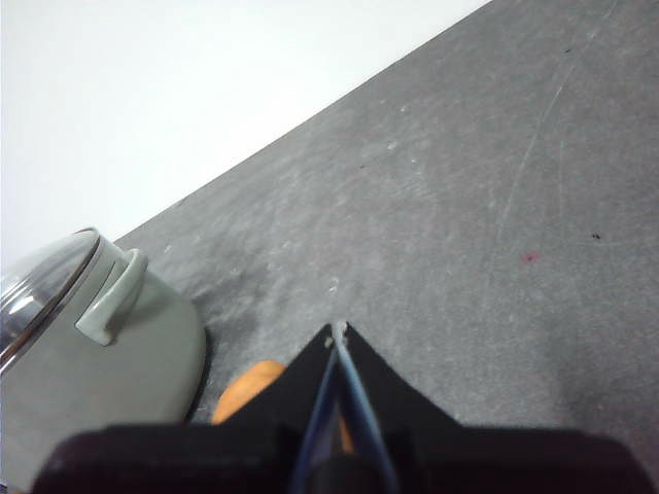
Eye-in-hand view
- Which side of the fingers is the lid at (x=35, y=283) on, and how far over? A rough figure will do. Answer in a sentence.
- I need to move sideways to line up with the lid at (x=35, y=283), and the move is 280 mm left.
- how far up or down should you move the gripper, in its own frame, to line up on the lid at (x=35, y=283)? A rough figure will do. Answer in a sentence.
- The gripper's vertical error to the lid at (x=35, y=283), expressed in its own frame, is 117 mm down.
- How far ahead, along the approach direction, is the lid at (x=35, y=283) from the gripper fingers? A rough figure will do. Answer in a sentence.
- The approach depth from the fingertips to the lid at (x=35, y=283) is about 276 mm.
